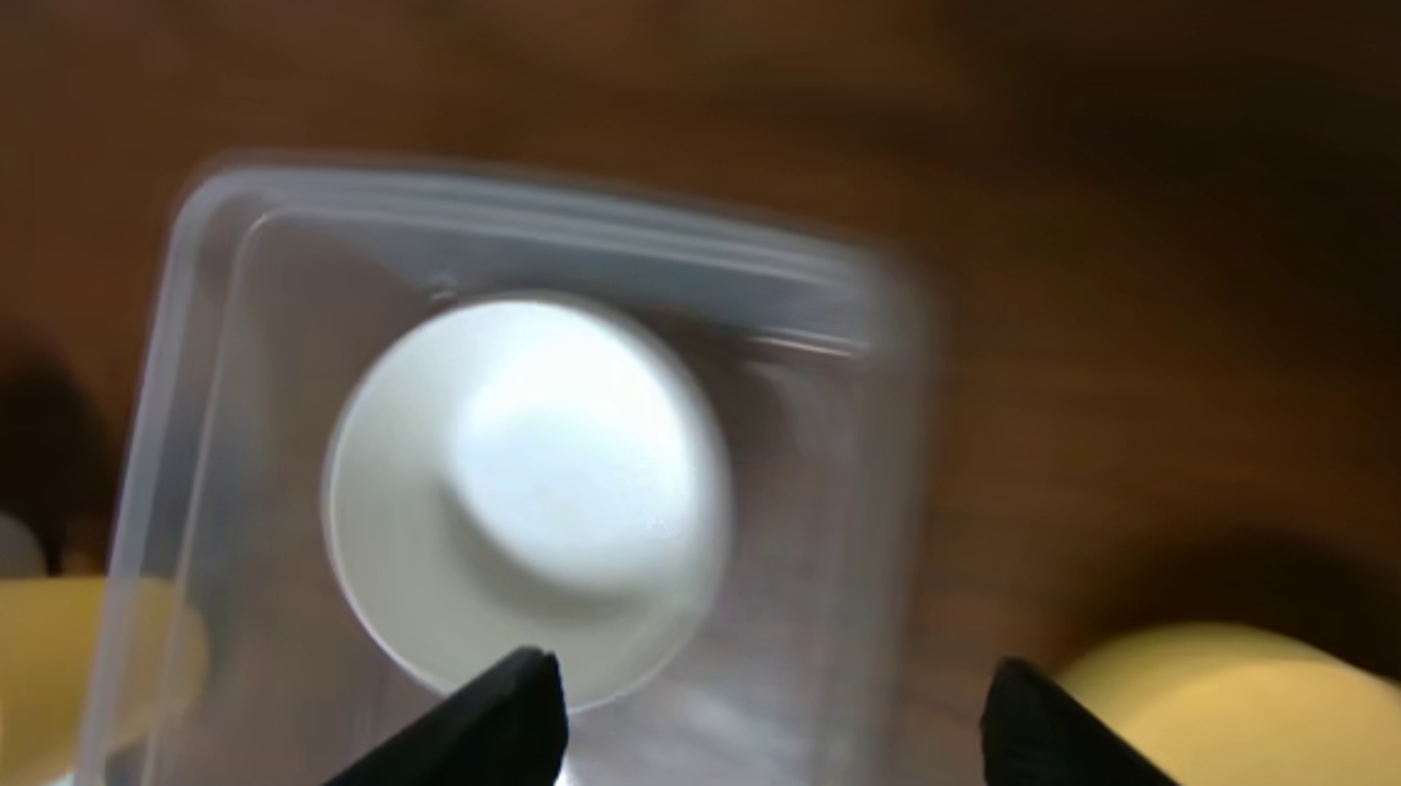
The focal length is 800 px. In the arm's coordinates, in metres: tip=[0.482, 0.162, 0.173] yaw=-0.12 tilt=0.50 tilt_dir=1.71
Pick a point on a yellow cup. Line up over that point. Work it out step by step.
Yellow cup: pixel (45, 610)
Where the gripper would land: (839, 558)
Gap right in the picture: about -0.255 m
Gap up in the picture: about -0.018 m
Picture right, in the arm's axes = (cos(yaw), sin(yaw)) = (cos(-0.12), sin(-0.12)) = (0.993, -0.120)
Picture up, in the arm's axes = (-sin(yaw), cos(yaw)) = (0.120, 0.993)
Move = gap right * picture right + gap up * picture up = -0.255 * (0.993, -0.120) + (-0.018) * (0.120, 0.993) = (-0.255, 0.013) m
Target = tip + move = (0.482, 0.162) + (-0.255, 0.013) = (0.227, 0.175) m
Length of the move = sqrt((-0.255)^2 + 0.013^2) = 0.255 m
Lined up before moving (within 0.02 m)? 0.255 >= 0.02, so no
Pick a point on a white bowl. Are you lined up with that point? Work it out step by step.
White bowl: pixel (530, 464)
Where the gripper would land: (839, 558)
Gap right in the picture: about -0.099 m
Gap up in the picture: about 0.031 m
Picture right, in the arm's axes = (cos(yaw), sin(yaw)) = (cos(-0.12), sin(-0.12)) = (0.993, -0.120)
Picture up, in the arm's axes = (-sin(yaw), cos(yaw)) = (0.120, 0.993)
Move = gap right * picture right + gap up * picture up = -0.099 * (0.993, -0.120) + 0.031 * (0.120, 0.993) = (-0.095, 0.043) m
Target = tip + move = (0.482, 0.162) + (-0.095, 0.043) = (0.387, 0.205) m
Length of the move = sqrt((-0.095)^2 + 0.043^2) = 0.104 m
Lined up (within 0.02 m)? 0.104 >= 0.02, so no
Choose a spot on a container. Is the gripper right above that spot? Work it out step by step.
Container: pixel (322, 255)
Where the gripper would land: (839, 558)
Gap right in the picture: about -0.203 m
Gap up in the picture: about 0.113 m
Picture right, in the arm's axes = (cos(yaw), sin(yaw)) = (cos(-0.12), sin(-0.12)) = (0.993, -0.120)
Picture up, in the arm's axes = (-sin(yaw), cos(yaw)) = (0.120, 0.993)
Move = gap right * picture right + gap up * picture up = -0.203 * (0.993, -0.120) + 0.113 * (0.120, 0.993) = (-0.188, 0.137) m
Target = tip + move = (0.482, 0.162) + (-0.188, 0.137) = (0.294, 0.299) m
Length of the move = sqrt((-0.188)^2 + 0.137^2) = 0.233 m
Lined up (within 0.02 m)? 0.233 >= 0.02, so no
